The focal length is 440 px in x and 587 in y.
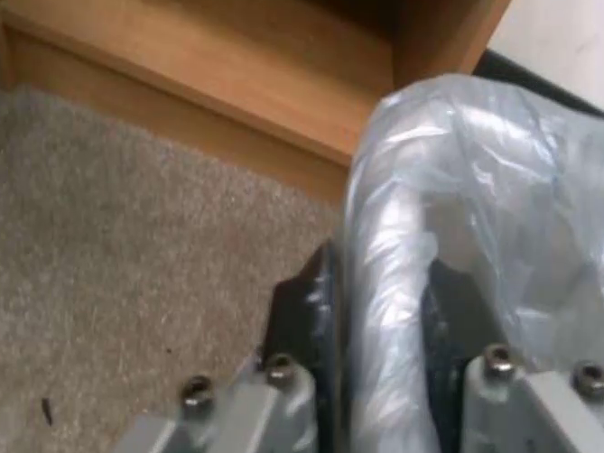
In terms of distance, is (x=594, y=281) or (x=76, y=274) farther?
(x=76, y=274)

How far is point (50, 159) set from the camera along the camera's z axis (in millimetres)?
408

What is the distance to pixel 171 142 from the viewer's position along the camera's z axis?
457 millimetres

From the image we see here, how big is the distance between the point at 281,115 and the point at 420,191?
306 millimetres

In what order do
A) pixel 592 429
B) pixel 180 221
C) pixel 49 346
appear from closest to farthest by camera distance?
pixel 592 429 < pixel 49 346 < pixel 180 221

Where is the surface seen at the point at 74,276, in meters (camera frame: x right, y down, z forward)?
(-0.182, 0.031, 0.369)

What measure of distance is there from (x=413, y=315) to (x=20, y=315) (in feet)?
1.078

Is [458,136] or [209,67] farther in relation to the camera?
[209,67]

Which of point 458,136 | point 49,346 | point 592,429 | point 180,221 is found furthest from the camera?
point 180,221

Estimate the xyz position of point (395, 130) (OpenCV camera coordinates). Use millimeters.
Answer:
(33, -25, 153)

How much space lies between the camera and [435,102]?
0.514 ft

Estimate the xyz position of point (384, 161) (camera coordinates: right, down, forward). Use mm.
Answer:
(28, -16, 148)

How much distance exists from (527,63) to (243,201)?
39.2 centimetres

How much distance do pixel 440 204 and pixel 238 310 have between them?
279 millimetres

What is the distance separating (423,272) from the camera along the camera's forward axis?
0.420 feet

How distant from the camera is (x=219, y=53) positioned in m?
0.449

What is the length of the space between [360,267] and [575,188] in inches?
3.60

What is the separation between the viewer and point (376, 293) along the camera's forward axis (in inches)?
4.91

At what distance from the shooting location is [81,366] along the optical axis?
1.113 feet

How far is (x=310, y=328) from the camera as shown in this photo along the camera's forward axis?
112 mm

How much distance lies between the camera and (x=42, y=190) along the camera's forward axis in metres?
0.393

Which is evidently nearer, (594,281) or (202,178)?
(594,281)
